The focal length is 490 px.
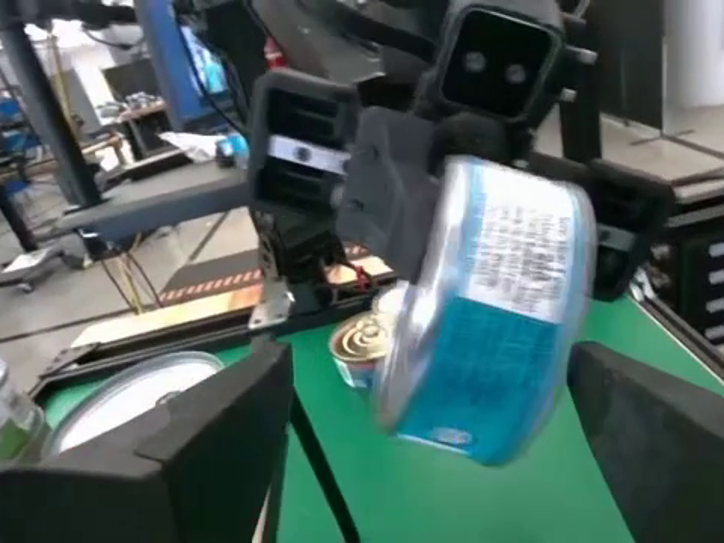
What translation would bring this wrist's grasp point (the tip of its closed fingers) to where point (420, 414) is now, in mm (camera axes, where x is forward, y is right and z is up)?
(5, -3, -13)

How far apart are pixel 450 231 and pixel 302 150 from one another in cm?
12.1

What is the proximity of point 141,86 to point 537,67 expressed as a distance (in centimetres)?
487.2

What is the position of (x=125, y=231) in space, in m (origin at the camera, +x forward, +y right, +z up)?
(0.936, -0.440, 0.074)

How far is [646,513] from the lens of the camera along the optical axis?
7.7 centimetres

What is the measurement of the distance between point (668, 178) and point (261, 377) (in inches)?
132.72

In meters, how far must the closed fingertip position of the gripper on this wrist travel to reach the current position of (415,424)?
0.018

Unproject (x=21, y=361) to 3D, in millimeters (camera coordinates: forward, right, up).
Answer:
(2805, -1896, -502)

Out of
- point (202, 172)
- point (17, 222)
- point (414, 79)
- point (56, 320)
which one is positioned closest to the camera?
point (414, 79)

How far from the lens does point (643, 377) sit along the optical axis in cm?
8.1

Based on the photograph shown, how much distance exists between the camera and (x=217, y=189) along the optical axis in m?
0.896

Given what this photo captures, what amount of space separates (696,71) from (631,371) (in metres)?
4.776

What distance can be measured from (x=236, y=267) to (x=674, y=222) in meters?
2.754

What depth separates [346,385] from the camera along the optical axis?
502mm

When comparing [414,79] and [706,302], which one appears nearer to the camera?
[414,79]

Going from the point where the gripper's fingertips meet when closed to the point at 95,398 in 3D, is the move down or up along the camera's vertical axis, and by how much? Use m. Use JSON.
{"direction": "down", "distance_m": 0.046}

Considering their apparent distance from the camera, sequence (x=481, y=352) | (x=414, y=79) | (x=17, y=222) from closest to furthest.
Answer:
(x=481, y=352), (x=414, y=79), (x=17, y=222)

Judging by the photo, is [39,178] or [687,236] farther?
[39,178]

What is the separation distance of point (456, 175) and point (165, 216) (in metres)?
0.899

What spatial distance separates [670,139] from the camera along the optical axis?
3378mm

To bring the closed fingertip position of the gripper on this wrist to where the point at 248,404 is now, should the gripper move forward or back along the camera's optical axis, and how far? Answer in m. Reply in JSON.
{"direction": "back", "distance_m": 0.028}

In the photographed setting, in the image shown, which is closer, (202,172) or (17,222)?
(202,172)

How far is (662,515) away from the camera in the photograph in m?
0.074

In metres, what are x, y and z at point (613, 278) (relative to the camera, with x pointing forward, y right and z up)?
(0.225, 0.119, -0.003)

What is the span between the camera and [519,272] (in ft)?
0.333

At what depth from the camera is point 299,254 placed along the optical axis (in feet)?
1.952

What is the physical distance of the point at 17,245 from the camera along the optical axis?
164.66 inches
